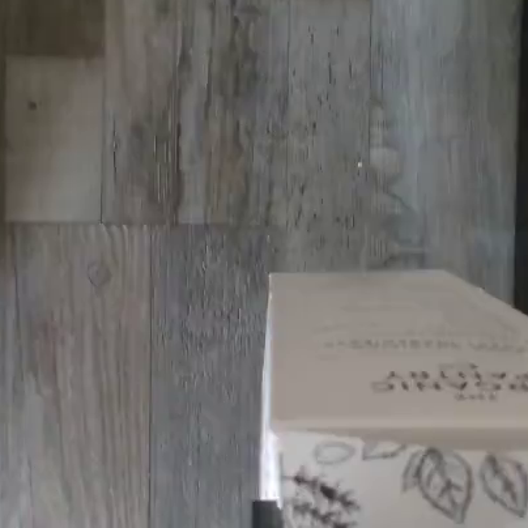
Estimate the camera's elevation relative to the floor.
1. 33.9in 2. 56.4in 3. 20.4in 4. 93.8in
3.
